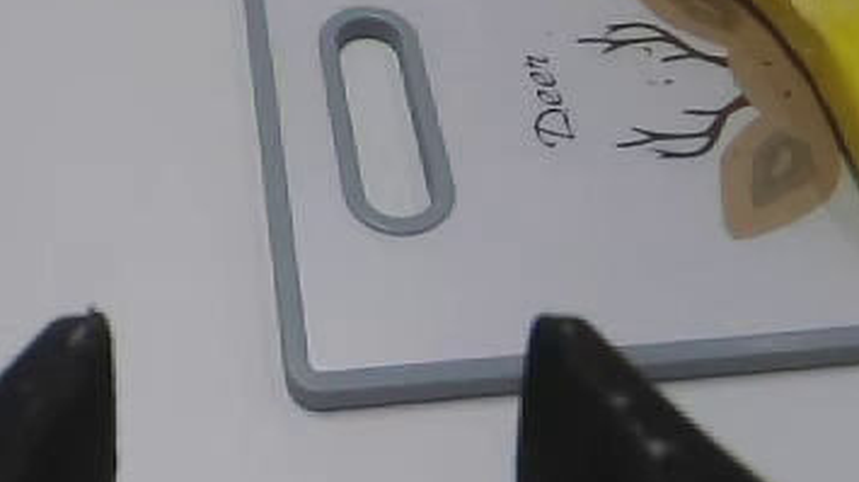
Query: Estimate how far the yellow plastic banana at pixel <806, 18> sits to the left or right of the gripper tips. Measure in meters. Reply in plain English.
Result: I need to move sideways to line up with the yellow plastic banana at pixel <806, 18>, and the move is 0.19 metres right.
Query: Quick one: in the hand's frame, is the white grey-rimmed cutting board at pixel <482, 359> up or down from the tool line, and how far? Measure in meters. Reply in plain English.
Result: The up/down move of the end effector in its own frame that lines it up with the white grey-rimmed cutting board at pixel <482, 359> is 0.14 metres down.
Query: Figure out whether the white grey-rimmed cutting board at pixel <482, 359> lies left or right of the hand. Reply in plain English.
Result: With respect to the fingers, the white grey-rimmed cutting board at pixel <482, 359> is located on the right.
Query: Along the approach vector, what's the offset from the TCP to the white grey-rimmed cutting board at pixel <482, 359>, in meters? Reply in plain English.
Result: The white grey-rimmed cutting board at pixel <482, 359> lies ahead of the gripper tips, along the gripper axis, by 0.23 metres.
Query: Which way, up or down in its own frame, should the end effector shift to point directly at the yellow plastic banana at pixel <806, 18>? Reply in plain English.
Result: In the gripper's own frame, pointing straight at the yellow plastic banana at pixel <806, 18> requires the gripper to move down.
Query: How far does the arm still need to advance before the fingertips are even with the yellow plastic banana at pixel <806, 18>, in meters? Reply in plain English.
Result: Projected onto the approach axis, the distance from the fingertips to the yellow plastic banana at pixel <806, 18> comes to 0.33 metres.
